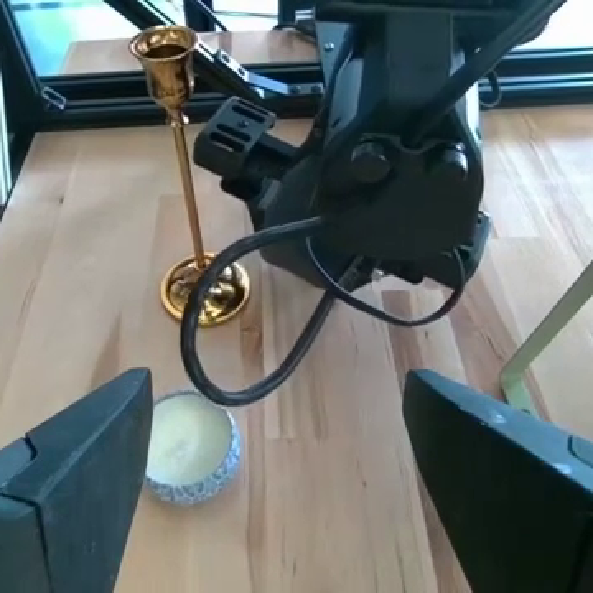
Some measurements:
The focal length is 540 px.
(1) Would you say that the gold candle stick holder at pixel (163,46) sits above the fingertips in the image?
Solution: yes
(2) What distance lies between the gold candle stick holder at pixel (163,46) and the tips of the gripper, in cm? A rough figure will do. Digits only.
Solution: 21
